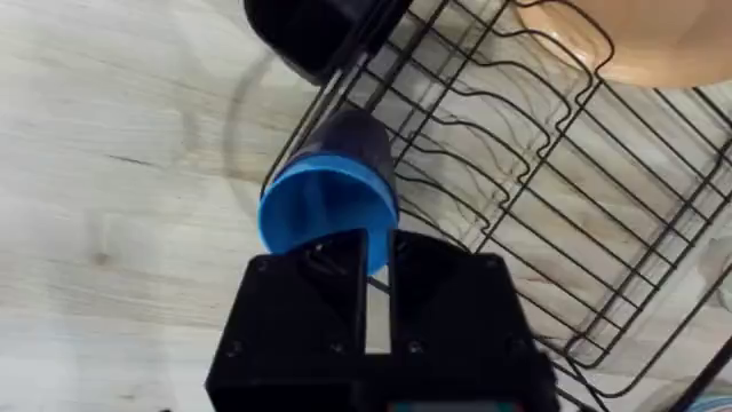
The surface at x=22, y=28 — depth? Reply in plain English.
Measured from the camera, the surface at x=22, y=28 is 11.6 in away.
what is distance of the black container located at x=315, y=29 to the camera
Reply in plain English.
From the viewpoint of this photo, the black container located at x=315, y=29 is 8.0 in away.
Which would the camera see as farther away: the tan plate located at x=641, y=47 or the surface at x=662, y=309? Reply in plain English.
Checking the tan plate located at x=641, y=47 against the surface at x=662, y=309, the farther from the camera turns out to be the surface at x=662, y=309.
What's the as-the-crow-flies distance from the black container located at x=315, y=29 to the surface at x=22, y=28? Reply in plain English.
As the crow flies, the black container located at x=315, y=29 to the surface at x=22, y=28 is 9.5 in.
